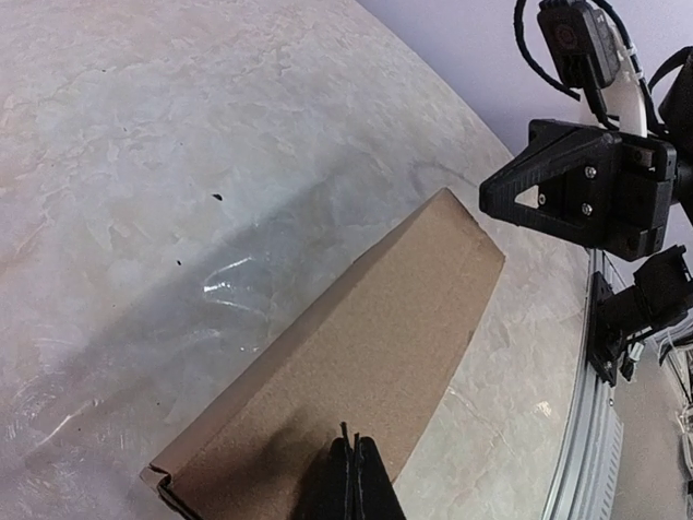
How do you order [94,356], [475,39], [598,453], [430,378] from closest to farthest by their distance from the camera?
[430,378]
[94,356]
[598,453]
[475,39]

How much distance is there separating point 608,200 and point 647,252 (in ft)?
0.123

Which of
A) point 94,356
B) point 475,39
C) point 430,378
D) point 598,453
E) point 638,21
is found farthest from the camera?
point 475,39

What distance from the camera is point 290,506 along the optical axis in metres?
0.083

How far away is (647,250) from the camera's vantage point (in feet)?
0.551

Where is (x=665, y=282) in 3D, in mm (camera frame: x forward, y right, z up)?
(358, 388, -27)

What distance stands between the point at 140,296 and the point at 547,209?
0.745ft

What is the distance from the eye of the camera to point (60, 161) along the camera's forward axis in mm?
178

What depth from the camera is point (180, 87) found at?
0.254 metres

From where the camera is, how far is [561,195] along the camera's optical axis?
193 mm

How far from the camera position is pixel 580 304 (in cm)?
44.2

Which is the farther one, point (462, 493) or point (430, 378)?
point (462, 493)

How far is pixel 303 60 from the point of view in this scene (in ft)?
1.185

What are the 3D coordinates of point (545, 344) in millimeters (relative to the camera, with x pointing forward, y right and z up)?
(348, 200, -85)

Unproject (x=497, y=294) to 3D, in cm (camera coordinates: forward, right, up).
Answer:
(34.0, 14.0, -3.2)

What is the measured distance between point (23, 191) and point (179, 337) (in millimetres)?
123

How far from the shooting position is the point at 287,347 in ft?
0.372

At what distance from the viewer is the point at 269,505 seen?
0.263 feet

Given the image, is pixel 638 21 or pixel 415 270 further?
pixel 638 21

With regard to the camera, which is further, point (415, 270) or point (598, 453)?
point (598, 453)

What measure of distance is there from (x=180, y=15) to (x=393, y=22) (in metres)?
0.444

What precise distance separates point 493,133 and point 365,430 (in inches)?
21.94

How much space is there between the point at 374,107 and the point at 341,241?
0.192 meters
